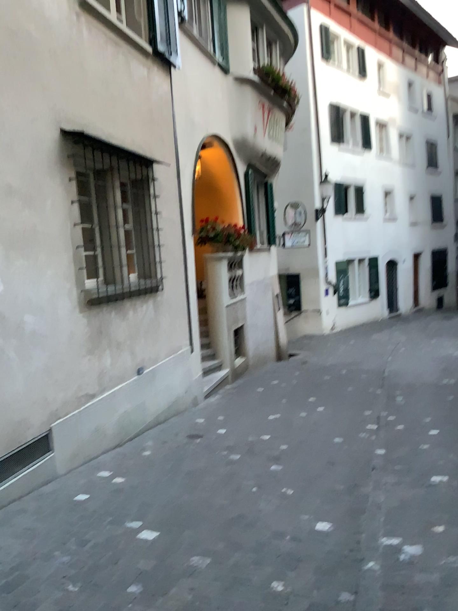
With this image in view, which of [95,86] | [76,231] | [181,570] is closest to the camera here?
[181,570]

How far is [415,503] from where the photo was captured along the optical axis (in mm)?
3516

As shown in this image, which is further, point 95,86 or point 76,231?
point 95,86

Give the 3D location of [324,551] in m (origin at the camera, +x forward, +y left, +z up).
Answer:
(2.84, -0.54, -1.41)

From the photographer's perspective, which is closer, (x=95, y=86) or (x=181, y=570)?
(x=181, y=570)

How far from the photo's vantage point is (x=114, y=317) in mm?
4965

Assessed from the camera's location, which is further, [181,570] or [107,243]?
[107,243]

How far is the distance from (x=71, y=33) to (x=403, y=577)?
4.73 metres

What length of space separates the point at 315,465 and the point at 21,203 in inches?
125

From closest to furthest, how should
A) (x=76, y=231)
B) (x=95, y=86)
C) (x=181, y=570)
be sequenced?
(x=181, y=570)
(x=76, y=231)
(x=95, y=86)

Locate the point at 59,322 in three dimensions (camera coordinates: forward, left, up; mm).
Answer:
(4094, 1355, -188)

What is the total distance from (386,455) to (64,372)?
293cm

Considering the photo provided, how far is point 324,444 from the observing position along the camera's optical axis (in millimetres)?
4969

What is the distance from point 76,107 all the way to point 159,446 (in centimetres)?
317

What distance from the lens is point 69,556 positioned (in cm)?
273

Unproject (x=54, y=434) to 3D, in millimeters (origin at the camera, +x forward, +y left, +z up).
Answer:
(3971, 1352, -1058)

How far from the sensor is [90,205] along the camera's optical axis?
14.9ft

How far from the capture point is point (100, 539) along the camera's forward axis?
2.93 metres

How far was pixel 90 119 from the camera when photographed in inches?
182

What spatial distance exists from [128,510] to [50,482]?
2.85ft

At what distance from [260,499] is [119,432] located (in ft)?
6.07

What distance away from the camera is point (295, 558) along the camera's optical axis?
9.01ft

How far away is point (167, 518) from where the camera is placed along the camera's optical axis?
3.24m
